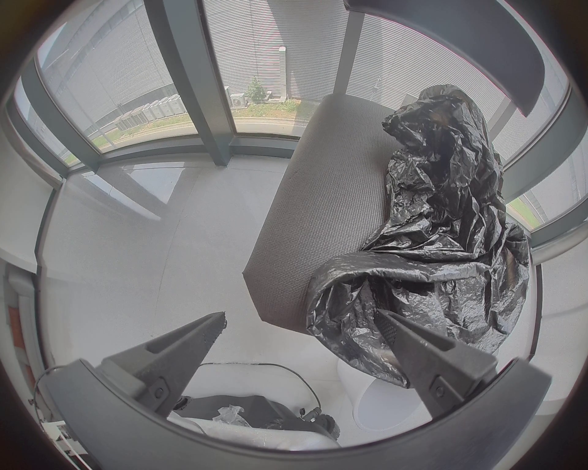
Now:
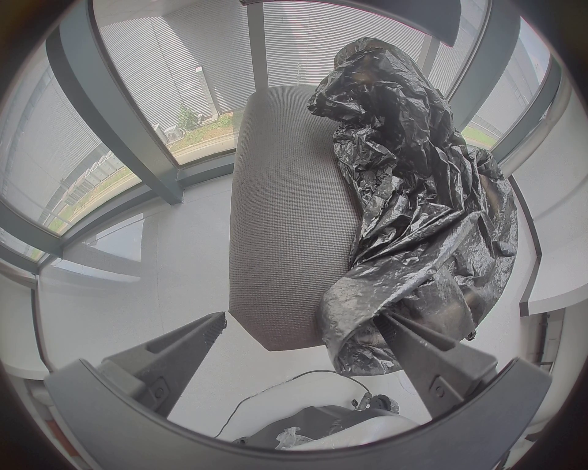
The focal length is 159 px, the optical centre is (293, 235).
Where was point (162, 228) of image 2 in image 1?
[200, 182]
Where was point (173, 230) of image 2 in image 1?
[209, 188]
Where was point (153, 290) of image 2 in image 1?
[169, 233]
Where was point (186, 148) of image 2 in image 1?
[246, 118]
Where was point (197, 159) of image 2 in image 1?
[255, 133]
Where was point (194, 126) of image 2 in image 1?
[260, 100]
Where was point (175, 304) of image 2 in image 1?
[184, 253]
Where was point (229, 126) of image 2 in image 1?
[293, 112]
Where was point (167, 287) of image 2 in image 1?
[183, 235]
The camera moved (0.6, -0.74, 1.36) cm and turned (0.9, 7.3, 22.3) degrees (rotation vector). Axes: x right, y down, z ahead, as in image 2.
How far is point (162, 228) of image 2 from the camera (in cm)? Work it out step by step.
In image 1: (200, 182)
Lens distortion: too large to triangulate
Depth ≈ 58.1 cm
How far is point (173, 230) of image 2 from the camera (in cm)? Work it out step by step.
In image 1: (209, 188)
Lens distortion: too large to triangulate
Depth ≈ 57.9 cm
